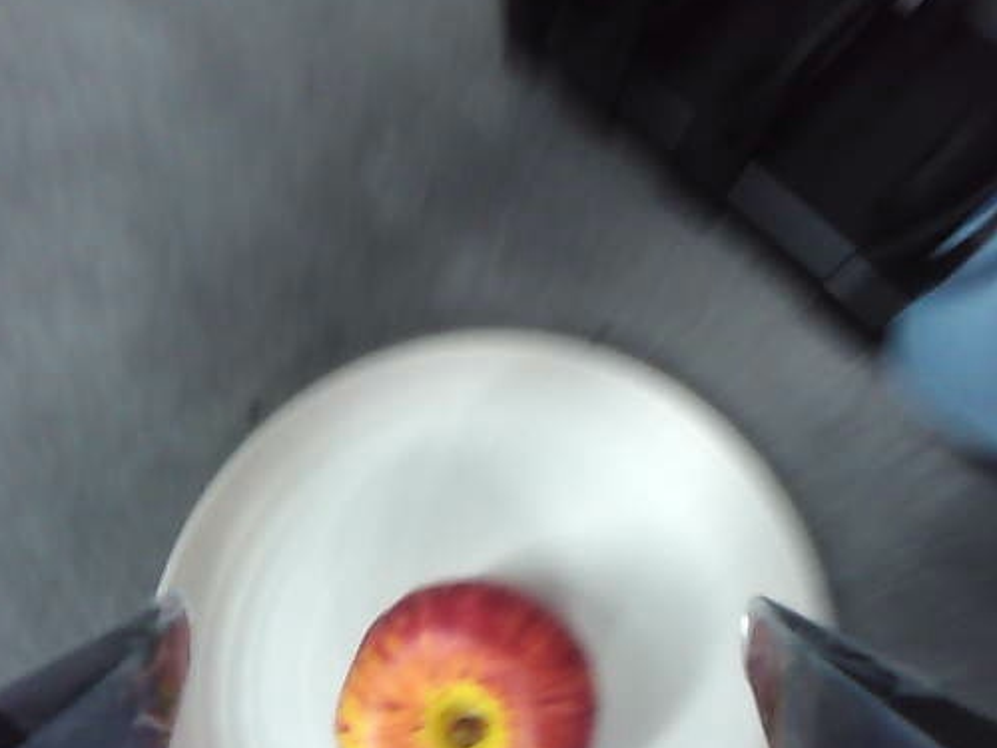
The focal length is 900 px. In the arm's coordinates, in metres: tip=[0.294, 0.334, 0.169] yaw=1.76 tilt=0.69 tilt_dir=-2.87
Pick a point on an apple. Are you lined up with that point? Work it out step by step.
Apple: at (467, 693)
Where the gripper would land if lowered vertically: (490, 670)
Gap right in the picture ≈ -0.006 m
Gap up in the picture ≈ -0.005 m
Picture right, in the arm's axes = (cos(yaw), sin(yaw)) = (cos(1.76), sin(1.76)) = (-0.188, 0.982)
Picture up, in the arm's axes = (-sin(yaw), cos(yaw)) = (-0.982, -0.188)
Move = gap right × picture right + gap up × picture up = -0.006 × (-0.188, 0.982) + (-0.005) × (-0.982, -0.188) = (0.006, -0.005) m
Target = tip + move = (0.294, 0.334) + (0.006, -0.005) = (0.300, 0.329) m
Distance to move = √(0.006² + (-0.005)²) = 0.008 m
Lined up (within 0.02 m)? 0.008 < 0.02, so yes
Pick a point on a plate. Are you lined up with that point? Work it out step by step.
Plate: at (543, 463)
Where the gripper would land if lowered vertically: (490, 670)
Gap right in the picture ≈ 0.014 m
Gap up in the picture ≈ 0.070 m
Picture right, in the arm's axes = (cos(yaw), sin(yaw)) = (cos(1.76), sin(1.76)) = (-0.188, 0.982)
Picture up, in the arm's axes = (-sin(yaw), cos(yaw)) = (-0.982, -0.188)
Move = gap right × picture right + gap up × picture up = 0.014 × (-0.188, 0.982) + 0.070 × (-0.982, -0.188) = (-0.071, 0.001) m
Target = tip + move = (0.294, 0.334) + (-0.071, 0.001) = (0.223, 0.335) m
Distance to move = √((-0.071)² + 0.001²) = 0.071 m
Lined up (within 0.02 m)? 0.071 ≥ 0.02, so no
